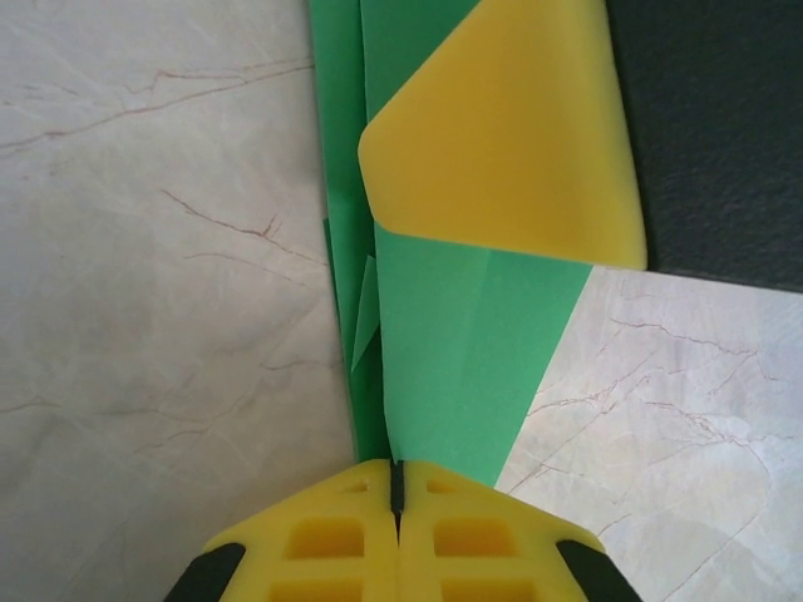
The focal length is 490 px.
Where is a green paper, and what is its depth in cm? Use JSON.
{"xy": [369, 297], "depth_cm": 9.2}
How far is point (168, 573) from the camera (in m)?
0.07
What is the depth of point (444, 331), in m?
0.10
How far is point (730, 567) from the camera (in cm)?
19.2
